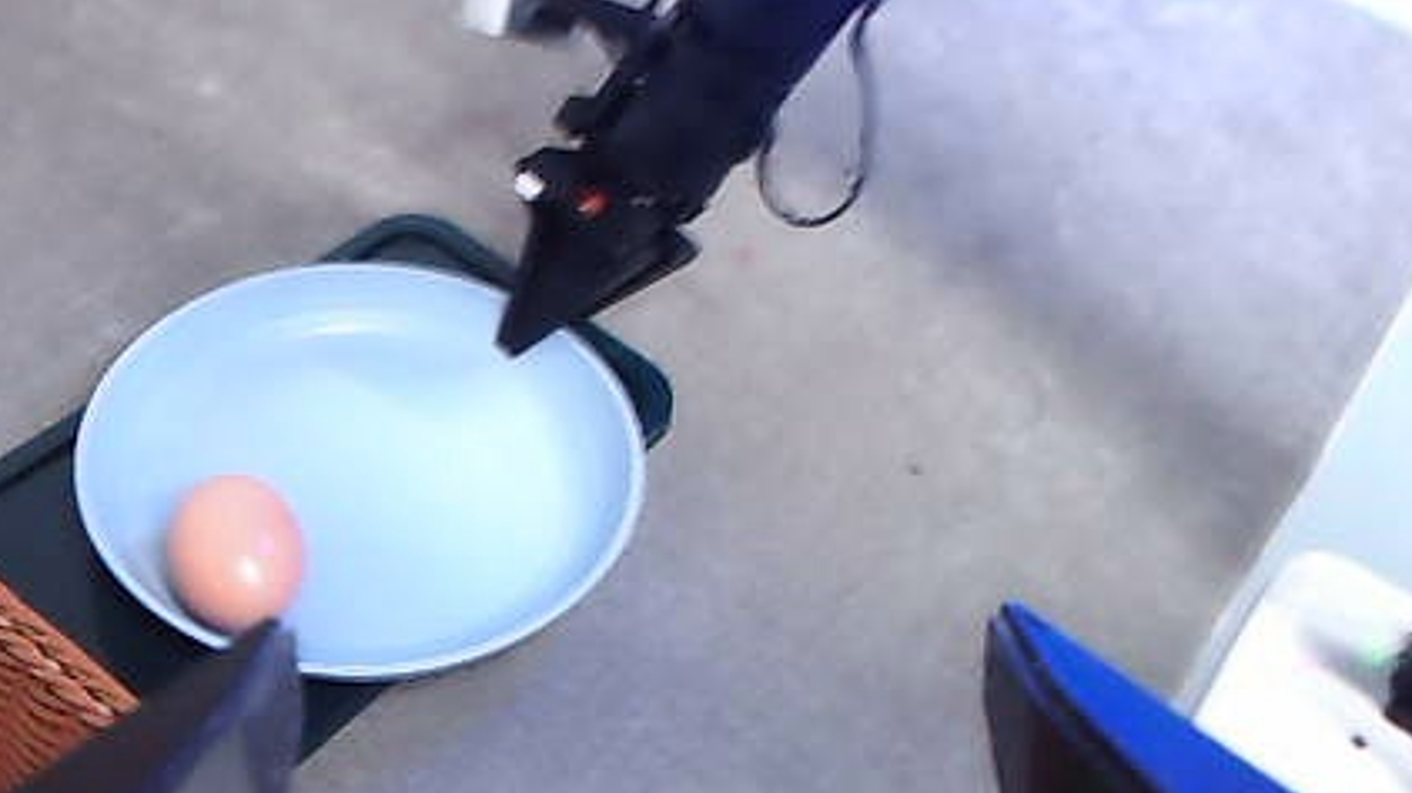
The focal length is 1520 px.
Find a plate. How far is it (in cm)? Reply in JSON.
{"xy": [463, 480], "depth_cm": 58.7}
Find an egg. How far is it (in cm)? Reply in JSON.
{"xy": [232, 540], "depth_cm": 51.9}
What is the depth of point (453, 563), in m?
0.560
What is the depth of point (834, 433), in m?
0.638
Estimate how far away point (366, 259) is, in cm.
66.5
